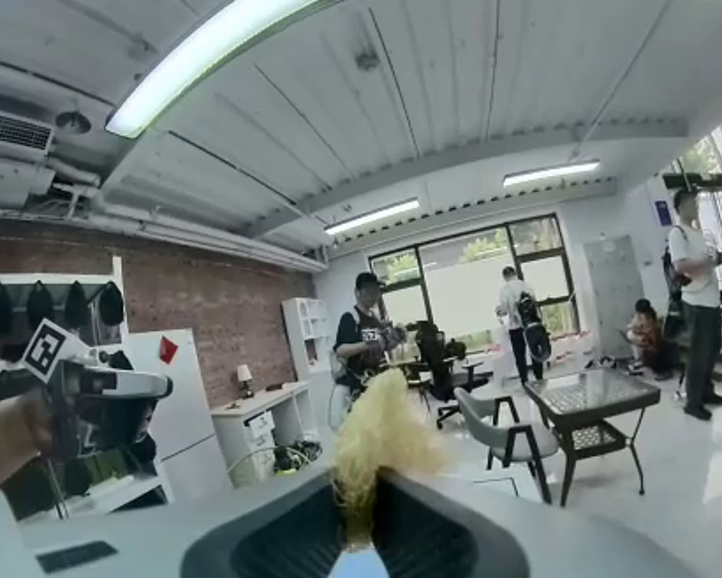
The camera's distance to point 280,192 comes out to 2.91 metres.
The camera is separated from point 249,238 by 3.40 metres.
Checking point 490,205 against point 337,200, the farther from the camera turns out to be point 490,205.
Looking at point 504,217 and point 603,395, the camera sits closer to point 603,395.
